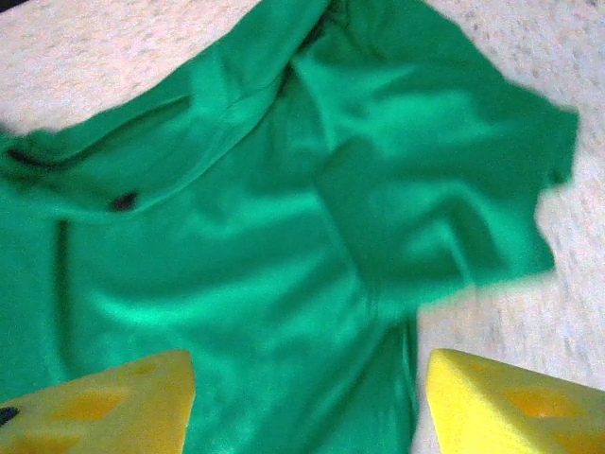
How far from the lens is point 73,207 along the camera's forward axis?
0.246 m

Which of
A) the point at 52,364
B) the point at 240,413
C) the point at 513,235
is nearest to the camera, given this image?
the point at 513,235

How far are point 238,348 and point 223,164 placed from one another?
0.367ft

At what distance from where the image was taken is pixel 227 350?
0.742ft

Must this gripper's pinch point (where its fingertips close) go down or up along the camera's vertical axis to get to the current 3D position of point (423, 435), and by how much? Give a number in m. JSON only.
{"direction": "down", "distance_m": 0.070}

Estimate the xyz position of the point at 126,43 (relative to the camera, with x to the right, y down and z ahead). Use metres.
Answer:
(-0.129, -0.135, 0.265)

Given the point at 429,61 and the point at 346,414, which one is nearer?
the point at 429,61

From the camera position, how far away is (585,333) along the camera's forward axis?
0.538 ft

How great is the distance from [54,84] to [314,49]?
226 millimetres

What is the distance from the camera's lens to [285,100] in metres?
0.211

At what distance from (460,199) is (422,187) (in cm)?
1.9

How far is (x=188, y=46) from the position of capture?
0.245 meters

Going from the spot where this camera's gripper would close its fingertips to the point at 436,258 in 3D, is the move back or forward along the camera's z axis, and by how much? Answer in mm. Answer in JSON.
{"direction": "forward", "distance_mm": 74}

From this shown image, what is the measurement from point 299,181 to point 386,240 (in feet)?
0.191

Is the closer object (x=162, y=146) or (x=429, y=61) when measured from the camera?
(x=429, y=61)

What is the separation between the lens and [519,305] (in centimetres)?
17.3

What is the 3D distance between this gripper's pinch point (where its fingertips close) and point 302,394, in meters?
0.127

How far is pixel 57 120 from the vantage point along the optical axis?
29.0 centimetres

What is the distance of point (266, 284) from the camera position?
0.215 meters

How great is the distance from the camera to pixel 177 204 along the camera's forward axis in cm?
23.7

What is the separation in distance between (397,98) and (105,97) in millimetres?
216

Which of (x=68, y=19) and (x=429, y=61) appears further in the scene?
(x=68, y=19)

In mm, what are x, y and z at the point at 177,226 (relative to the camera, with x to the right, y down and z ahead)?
(-81, -3, 237)

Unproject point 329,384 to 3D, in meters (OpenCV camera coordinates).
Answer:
(0.014, 0.083, 0.200)

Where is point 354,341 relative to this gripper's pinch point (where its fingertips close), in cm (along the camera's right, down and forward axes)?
(2.5, 2.4, 10.1)

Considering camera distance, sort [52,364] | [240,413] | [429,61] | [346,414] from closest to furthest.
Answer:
1. [429,61]
2. [346,414]
3. [240,413]
4. [52,364]

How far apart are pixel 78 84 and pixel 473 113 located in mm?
282
